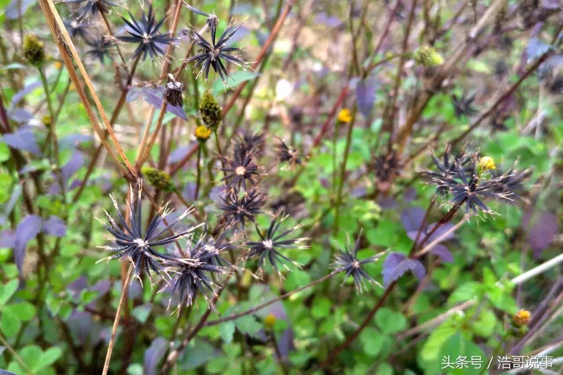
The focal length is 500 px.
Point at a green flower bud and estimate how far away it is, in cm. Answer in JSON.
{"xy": [210, 111], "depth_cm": 14.9}
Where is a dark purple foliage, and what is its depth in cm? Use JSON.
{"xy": [401, 267], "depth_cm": 17.3}
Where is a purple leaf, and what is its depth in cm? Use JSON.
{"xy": [24, 237], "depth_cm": 17.6}
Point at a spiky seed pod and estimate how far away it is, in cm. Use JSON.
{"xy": [140, 240], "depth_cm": 13.1}
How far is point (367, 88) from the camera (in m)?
0.214
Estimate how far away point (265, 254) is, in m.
0.159
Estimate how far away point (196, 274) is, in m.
0.137
